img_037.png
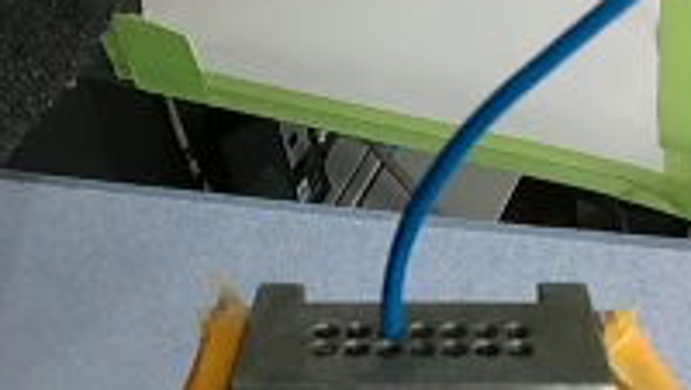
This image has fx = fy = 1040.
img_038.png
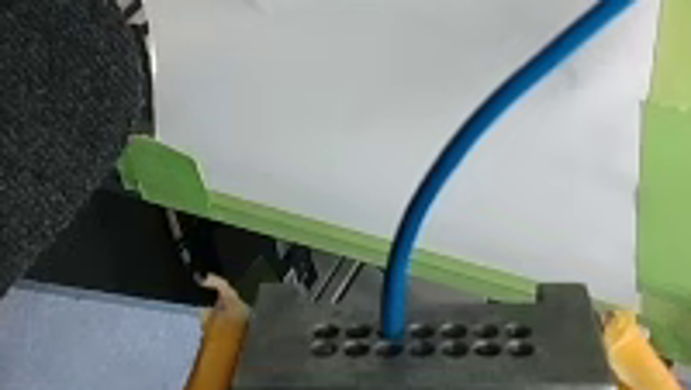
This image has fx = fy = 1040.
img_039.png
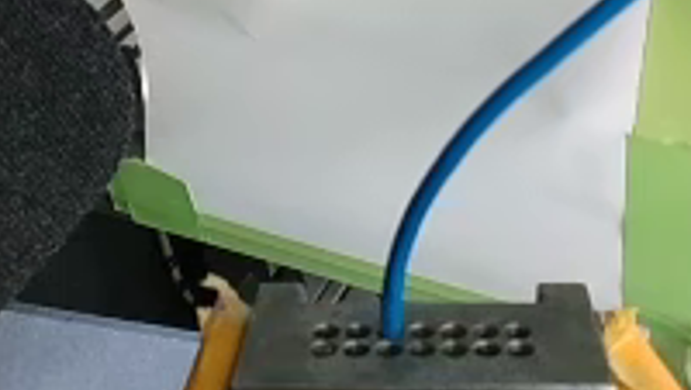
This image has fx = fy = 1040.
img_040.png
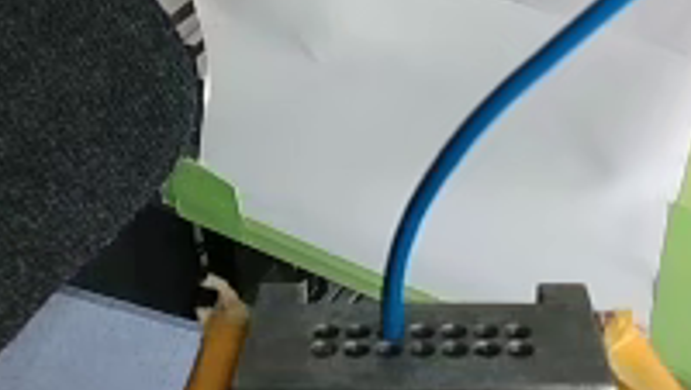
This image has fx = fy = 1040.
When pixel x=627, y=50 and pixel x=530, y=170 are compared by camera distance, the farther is pixel x=530, y=170.
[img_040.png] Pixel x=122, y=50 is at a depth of 51.3 cm.
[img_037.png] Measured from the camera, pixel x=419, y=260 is 47.4 cm away.
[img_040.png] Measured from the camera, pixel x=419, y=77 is 43.3 cm away.
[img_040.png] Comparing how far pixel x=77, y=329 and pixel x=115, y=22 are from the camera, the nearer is pixel x=115, y=22.
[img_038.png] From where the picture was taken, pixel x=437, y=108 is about 42.5 cm away.
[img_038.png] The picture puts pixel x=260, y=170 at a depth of 52.7 cm.
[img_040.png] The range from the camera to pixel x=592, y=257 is 43.3 cm.
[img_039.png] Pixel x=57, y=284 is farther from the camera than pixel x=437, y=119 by 39.0 cm.
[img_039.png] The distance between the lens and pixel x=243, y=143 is 50.7 cm.
